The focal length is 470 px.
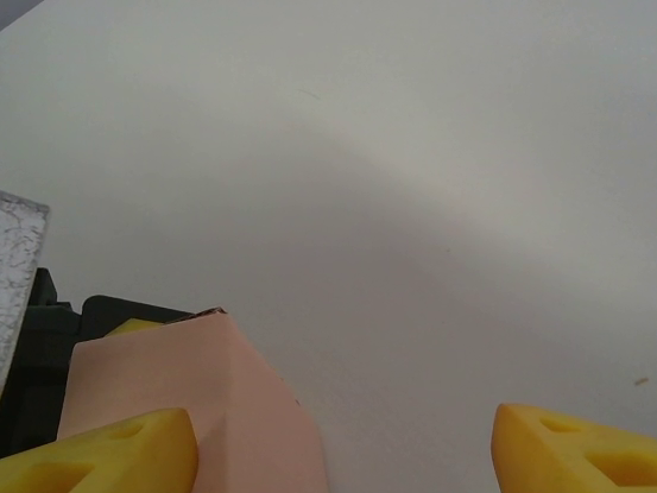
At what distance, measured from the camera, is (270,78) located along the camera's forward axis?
0.314 m

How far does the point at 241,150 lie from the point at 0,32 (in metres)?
0.338

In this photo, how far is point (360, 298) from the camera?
8.52 inches

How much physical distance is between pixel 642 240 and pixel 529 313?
0.060 meters

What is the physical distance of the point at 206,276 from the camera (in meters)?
0.244

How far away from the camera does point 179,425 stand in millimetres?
89

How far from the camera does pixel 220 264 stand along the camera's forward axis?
0.245 metres

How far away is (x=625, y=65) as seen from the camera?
24.9 cm

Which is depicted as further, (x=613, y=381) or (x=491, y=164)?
(x=491, y=164)

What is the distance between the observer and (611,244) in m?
0.201

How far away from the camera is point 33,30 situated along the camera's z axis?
17.01 inches

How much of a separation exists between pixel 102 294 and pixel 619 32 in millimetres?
325

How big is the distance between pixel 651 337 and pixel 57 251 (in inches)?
12.14

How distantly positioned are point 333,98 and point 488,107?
0.094 meters

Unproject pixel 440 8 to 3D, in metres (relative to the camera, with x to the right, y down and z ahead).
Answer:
(0.075, -0.159, 0.310)

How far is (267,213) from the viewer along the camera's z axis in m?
0.255

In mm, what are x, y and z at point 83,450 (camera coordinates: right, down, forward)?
(-39, 33, 74)

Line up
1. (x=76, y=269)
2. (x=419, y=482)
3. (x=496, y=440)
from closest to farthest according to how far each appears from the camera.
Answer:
(x=496, y=440), (x=419, y=482), (x=76, y=269)

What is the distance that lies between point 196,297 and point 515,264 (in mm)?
156

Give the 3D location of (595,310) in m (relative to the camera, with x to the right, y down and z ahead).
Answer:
(0.110, 0.026, 0.188)

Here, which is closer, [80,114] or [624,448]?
[624,448]

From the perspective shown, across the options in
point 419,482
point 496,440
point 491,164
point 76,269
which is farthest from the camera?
point 76,269

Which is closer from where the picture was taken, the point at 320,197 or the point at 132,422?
the point at 132,422
